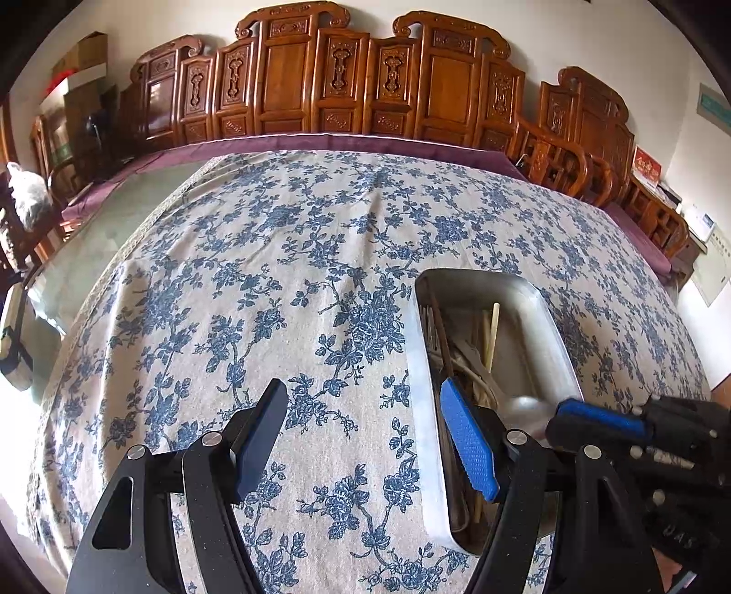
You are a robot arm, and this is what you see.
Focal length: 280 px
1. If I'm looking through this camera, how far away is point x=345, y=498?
15.7 centimetres.
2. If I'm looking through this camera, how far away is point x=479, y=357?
22.5 centimetres.
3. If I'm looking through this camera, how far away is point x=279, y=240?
32.0 centimetres.
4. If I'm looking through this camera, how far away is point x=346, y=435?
18.7 centimetres.
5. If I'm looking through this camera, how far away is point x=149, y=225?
34.1 centimetres.
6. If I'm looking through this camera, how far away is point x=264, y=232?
32.9 centimetres.
